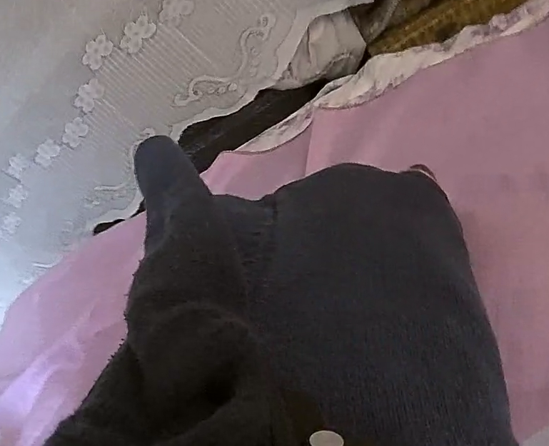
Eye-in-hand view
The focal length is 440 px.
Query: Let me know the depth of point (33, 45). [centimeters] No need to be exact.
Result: 48 cm.
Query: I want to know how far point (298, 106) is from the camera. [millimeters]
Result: 515 mm.
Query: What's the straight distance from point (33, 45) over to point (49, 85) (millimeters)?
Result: 62 mm.
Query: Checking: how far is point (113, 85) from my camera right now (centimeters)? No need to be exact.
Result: 52 cm.
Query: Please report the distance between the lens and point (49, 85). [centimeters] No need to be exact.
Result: 52 cm.
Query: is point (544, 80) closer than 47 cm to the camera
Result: Yes.
